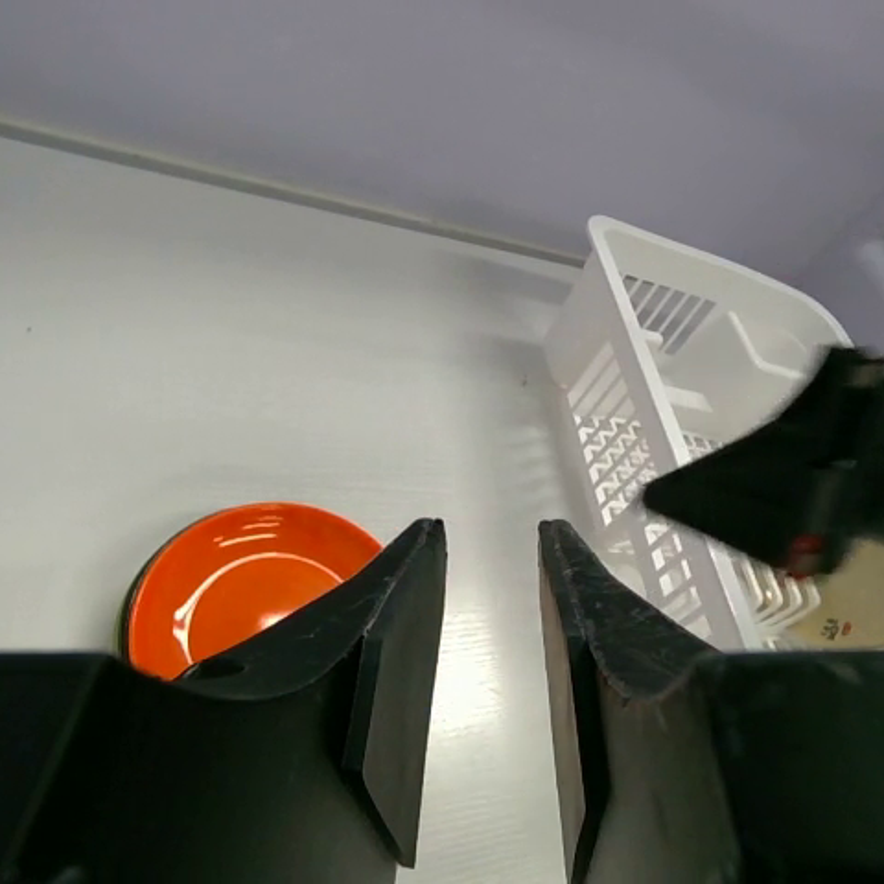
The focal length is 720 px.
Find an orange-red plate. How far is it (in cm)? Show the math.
Location: (251, 562)
Endpoints: (121, 634), (337, 518)
Span in pixels = √((337 - 121)² + (634 - 518)²) = 245 px
Real span ≈ 13.0 cm
Depth = focal length × real span / span in pixels = 720 × 13.0 / 245 = 38.2 cm
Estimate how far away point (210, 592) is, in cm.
40.0
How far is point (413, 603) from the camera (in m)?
0.106
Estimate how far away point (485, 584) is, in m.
0.518
